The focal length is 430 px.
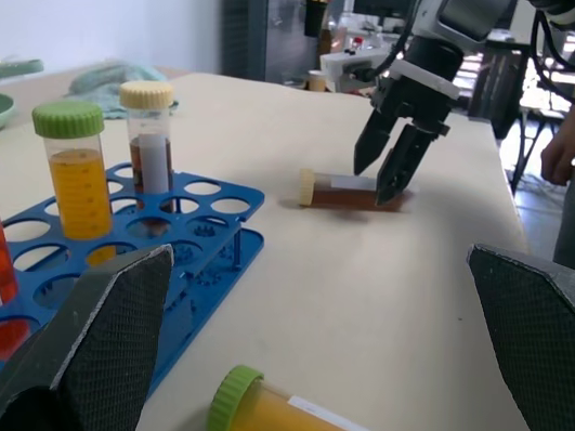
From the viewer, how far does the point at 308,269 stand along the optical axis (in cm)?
31.3

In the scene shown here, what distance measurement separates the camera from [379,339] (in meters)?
0.254

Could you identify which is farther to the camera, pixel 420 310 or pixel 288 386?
pixel 420 310

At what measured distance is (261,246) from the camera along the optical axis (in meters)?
0.329

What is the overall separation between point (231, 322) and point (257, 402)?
8.2 centimetres

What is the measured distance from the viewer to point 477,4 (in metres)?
0.316

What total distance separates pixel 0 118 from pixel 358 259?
460 millimetres

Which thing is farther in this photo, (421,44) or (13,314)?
(421,44)

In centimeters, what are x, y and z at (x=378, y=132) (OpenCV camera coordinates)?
(8.0, -7.3, 37.6)

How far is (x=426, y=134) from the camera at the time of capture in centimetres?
35.5

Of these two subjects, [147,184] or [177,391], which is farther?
[147,184]

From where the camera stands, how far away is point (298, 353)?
0.239m

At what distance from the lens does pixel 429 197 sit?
444 millimetres

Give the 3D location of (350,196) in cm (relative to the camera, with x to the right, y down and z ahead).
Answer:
(5.8, -1.8, 39.7)

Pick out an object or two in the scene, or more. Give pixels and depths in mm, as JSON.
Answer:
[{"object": "person", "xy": [574, 123], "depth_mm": 855}]

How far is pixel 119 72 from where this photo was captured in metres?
0.666

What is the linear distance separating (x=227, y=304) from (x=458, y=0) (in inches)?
10.83

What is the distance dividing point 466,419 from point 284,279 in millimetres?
140
